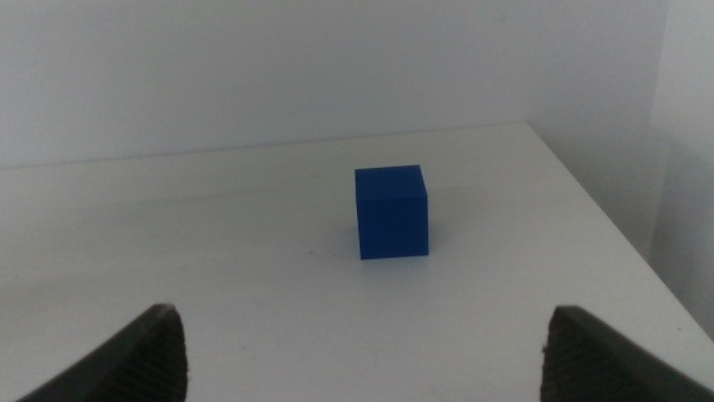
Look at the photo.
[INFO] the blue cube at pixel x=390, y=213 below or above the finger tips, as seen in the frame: above
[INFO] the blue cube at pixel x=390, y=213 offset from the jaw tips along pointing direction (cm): 29.8
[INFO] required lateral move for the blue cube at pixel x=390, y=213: right
